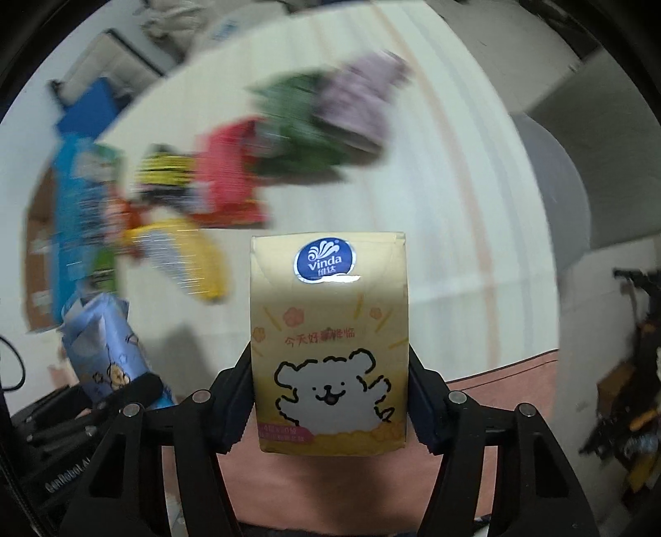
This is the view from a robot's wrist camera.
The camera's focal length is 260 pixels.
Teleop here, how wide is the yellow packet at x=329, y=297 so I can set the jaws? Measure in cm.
5.8cm
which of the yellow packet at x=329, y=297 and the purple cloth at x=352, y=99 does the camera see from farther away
The purple cloth
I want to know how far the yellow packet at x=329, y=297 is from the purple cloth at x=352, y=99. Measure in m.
0.176m
